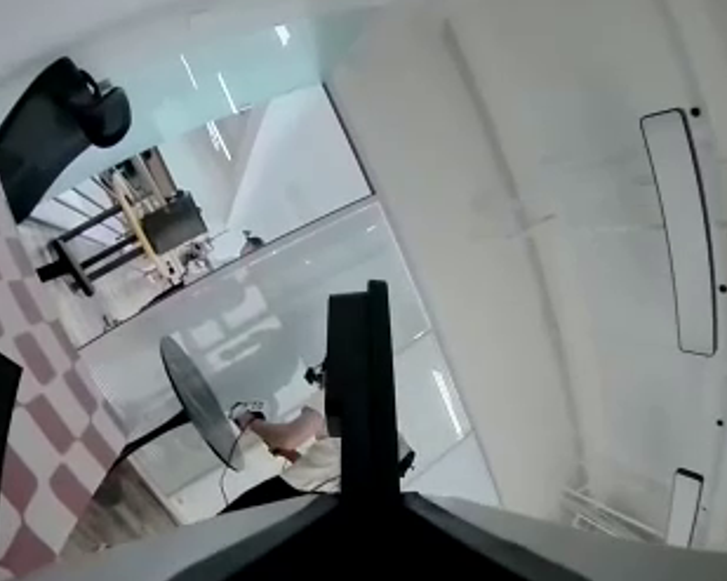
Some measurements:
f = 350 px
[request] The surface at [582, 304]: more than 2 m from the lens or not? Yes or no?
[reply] yes
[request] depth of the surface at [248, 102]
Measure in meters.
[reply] Around 2.03 m.
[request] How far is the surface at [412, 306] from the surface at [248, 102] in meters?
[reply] The distance is about 1.75 m.
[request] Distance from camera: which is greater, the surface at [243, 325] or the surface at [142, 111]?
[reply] That's the surface at [243, 325].
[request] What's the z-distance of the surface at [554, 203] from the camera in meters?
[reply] Its depth is about 2.31 m.
